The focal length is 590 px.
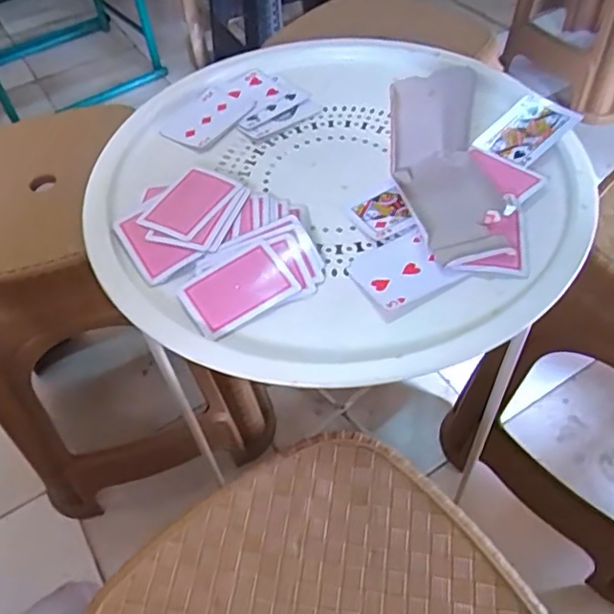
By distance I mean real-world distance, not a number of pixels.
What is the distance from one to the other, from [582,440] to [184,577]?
0.716m

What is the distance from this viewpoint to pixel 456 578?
38.7 centimetres

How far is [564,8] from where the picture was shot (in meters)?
1.692

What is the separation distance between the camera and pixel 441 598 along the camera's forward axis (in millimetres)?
380

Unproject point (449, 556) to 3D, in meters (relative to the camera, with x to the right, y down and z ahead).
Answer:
(0.095, 0.165, 0.395)

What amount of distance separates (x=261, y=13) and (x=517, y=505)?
109.8 cm

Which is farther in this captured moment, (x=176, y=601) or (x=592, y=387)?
(x=592, y=387)

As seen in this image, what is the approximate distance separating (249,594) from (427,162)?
40.1cm

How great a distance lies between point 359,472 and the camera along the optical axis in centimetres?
43.3

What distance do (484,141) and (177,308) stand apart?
34.1cm

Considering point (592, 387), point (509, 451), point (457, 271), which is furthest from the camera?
point (592, 387)

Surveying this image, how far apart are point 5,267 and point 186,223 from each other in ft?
0.629

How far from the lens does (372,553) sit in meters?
0.399

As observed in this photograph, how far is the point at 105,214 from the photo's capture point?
0.543m

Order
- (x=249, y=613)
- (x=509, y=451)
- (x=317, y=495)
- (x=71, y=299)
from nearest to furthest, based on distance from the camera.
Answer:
(x=249, y=613) < (x=317, y=495) < (x=71, y=299) < (x=509, y=451)

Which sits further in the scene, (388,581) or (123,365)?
(123,365)

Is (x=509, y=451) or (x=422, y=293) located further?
(x=509, y=451)

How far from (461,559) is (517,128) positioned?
40.2 centimetres

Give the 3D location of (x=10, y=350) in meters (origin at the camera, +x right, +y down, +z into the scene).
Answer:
(-0.309, 0.045, 0.619)

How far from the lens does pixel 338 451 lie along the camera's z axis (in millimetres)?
442

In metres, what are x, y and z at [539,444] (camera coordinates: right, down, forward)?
(0.360, 0.212, 0.920)

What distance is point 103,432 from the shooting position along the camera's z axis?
102.2 centimetres

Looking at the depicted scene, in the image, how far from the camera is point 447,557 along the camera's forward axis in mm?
394
